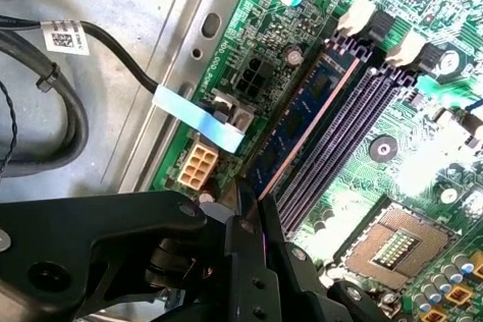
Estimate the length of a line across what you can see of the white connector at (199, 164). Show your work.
Real size ~ 1.1 cm
Edges: (187, 158), (211, 171)
Size in pixels = sqrt((211 - 187)**2 + (171 - 158)**2) = 27 px
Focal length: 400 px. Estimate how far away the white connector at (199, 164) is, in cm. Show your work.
Depth = focal length * real size / size in pixels = 400 * 1.1 / 27 = 16.3 cm
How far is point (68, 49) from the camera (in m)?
0.136
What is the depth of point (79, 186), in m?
0.196
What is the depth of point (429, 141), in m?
0.168
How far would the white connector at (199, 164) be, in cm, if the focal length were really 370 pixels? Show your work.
Depth = focal length * real size / size in pixels = 370 * 1.1 / 27 = 15.1 cm
